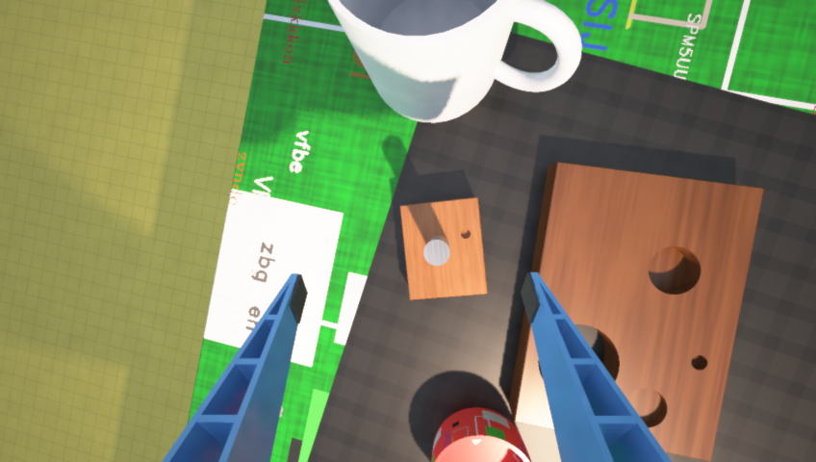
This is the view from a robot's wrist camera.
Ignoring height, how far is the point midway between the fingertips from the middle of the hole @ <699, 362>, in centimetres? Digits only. 17.0
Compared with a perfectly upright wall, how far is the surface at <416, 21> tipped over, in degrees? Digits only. 90
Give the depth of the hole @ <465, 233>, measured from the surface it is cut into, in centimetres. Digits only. 0.3
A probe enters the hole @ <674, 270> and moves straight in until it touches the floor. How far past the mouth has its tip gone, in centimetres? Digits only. 1.3
